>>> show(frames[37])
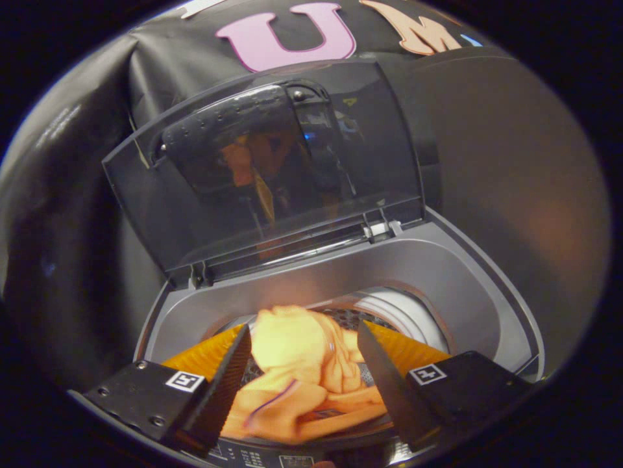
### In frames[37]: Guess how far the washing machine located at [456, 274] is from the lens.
It's about 0.154 m away.

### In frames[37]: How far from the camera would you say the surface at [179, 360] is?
Its depth is about 0.074 m.

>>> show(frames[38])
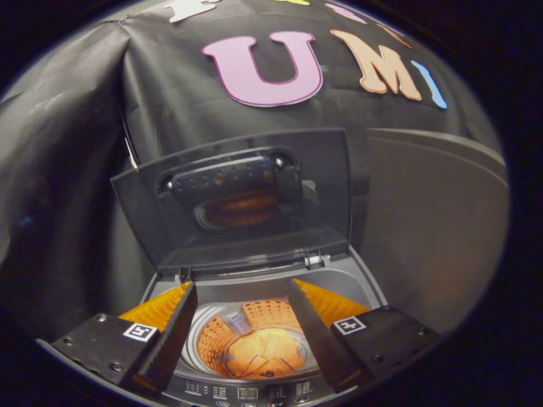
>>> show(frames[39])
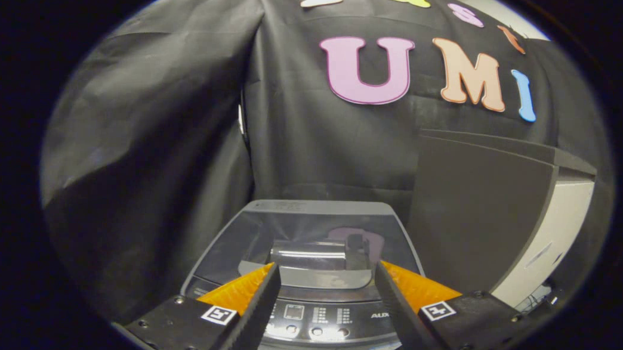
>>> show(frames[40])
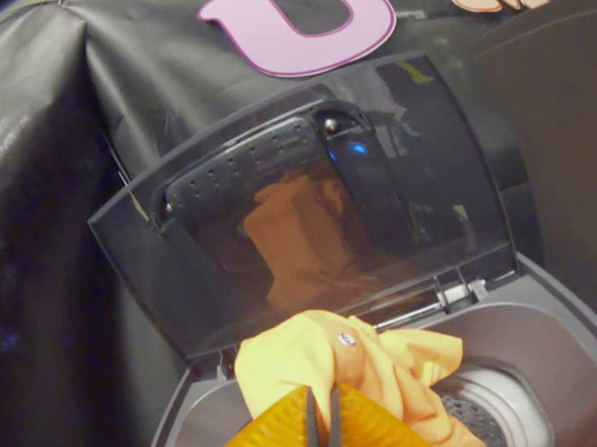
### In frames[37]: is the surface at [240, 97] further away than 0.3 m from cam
nope

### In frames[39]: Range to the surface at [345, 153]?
Roughly 0.497 m.

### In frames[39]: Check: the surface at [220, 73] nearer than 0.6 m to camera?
yep

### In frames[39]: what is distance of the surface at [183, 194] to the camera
0.398 m, roughly.

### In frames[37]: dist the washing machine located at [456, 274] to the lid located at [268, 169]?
Estimated: 0.206 m.

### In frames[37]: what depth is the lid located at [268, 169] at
That's 0.194 m.

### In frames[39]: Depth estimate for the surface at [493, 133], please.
The depth is 0.388 m.

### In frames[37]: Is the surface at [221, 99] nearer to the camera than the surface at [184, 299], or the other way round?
Looks like the surface at [221, 99].

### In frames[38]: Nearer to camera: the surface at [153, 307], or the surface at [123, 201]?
The surface at [153, 307] is in front.

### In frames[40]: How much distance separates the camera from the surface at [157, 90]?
It's about 0.450 m away.

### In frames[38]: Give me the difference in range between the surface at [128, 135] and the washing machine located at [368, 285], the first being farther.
Looks like 0.134 m.

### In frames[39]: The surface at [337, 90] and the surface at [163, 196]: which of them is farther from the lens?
The surface at [337, 90] is deeper.

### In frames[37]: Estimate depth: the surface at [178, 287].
Estimated at 0.236 m.

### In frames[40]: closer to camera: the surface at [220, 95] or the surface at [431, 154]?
The surface at [431, 154], I think.

